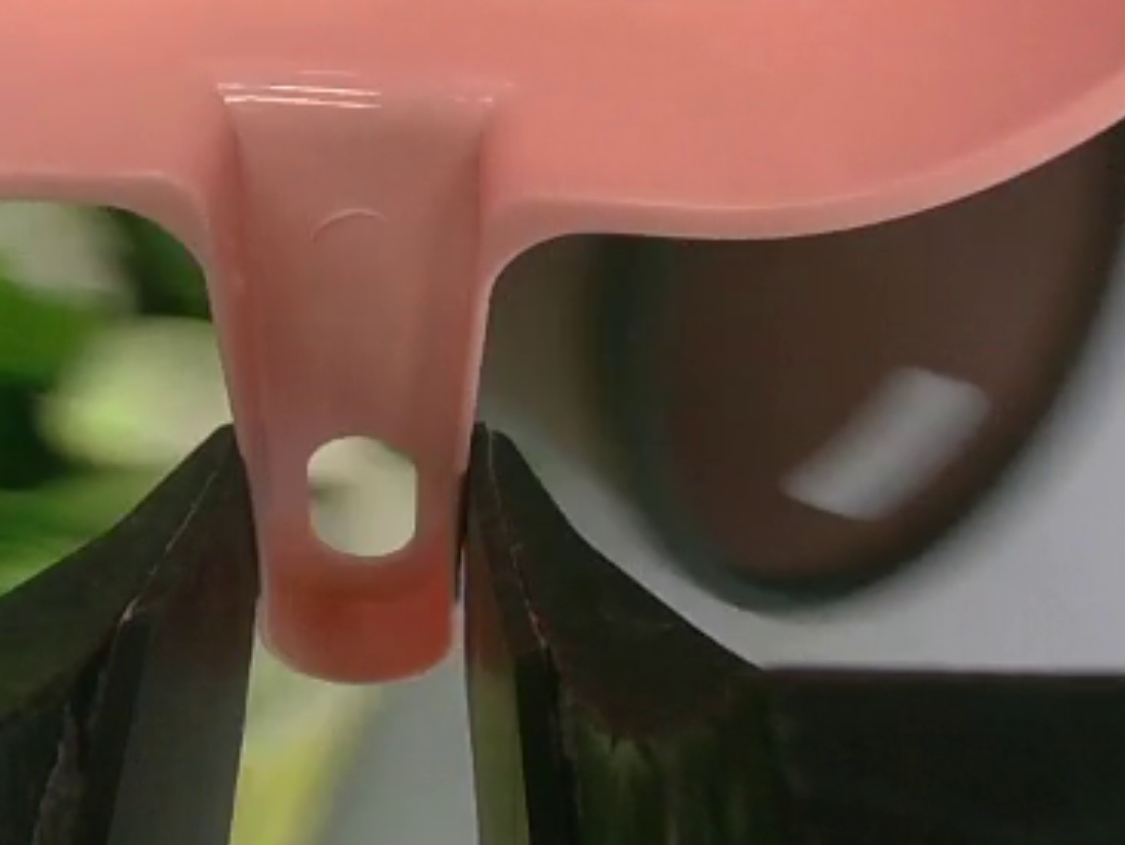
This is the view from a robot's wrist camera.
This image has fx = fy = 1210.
Would the handle seen at 351,293 go between two walls 4 centimeters apart?
Answer:
Yes.
Work out how far the handle seen at 351,293 is from the camera's viewpoint.
Answer:
12.3 centimeters.
